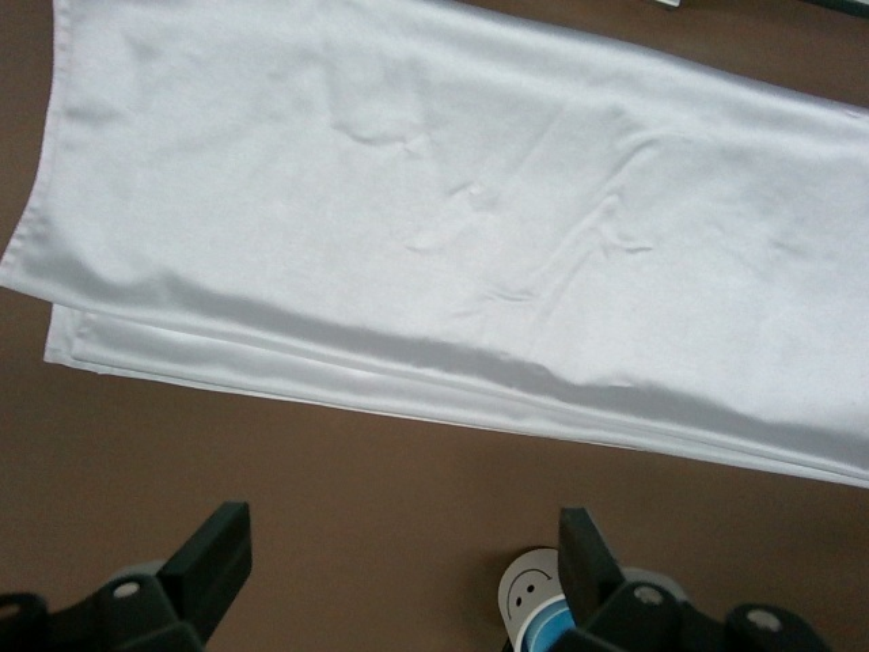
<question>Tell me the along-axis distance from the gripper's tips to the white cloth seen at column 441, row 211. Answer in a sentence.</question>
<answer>The gripper's remaining advance to be level with the white cloth seen at column 441, row 211 is 30.8 centimetres.</answer>
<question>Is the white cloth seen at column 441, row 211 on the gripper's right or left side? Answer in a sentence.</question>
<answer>With respect to the fingers, the white cloth seen at column 441, row 211 is located on the right.</answer>
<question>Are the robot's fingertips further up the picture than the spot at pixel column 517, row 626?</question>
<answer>Yes.</answer>
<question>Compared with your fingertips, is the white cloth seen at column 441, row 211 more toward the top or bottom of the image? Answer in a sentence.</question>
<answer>The white cloth seen at column 441, row 211 is nearer the top of the image than the fingertips.</answer>
